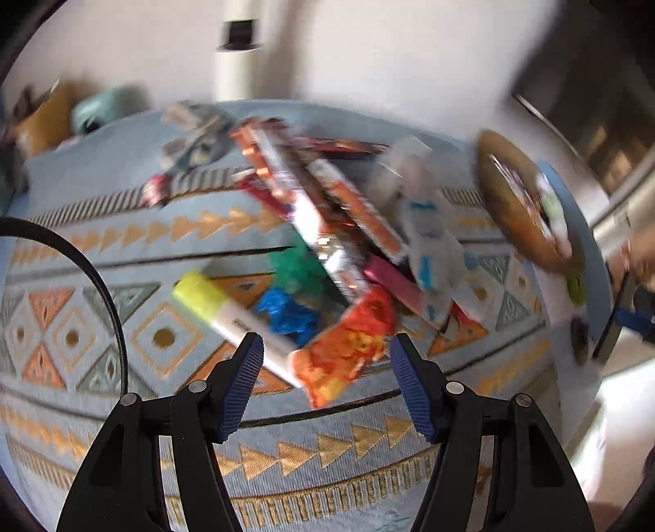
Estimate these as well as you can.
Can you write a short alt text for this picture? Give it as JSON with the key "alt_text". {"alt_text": "A black gripper with blue pads facing a heap of colourful wrappers and small items on a patterned cloth"}
How far away does the long orange-and-silver packet seen at (x=303, y=213) sit from the point where this was shot? Its depth is about 16.8 centimeters.
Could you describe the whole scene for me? A cluttered pile of wrappers, packets and other small items sits on a patterned cloth covering a surface, with a brown oval dish off to the right. Two black gripper fingers with blue pads reach in from the bottom, and a pale wall stands behind.
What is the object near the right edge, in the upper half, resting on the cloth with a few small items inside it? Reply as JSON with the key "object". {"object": "brown oval bowl or tray"}
Looking at this photo, what's the depth of the patterned mat seen at (x=122, y=286)? 15.9 centimeters from the camera.
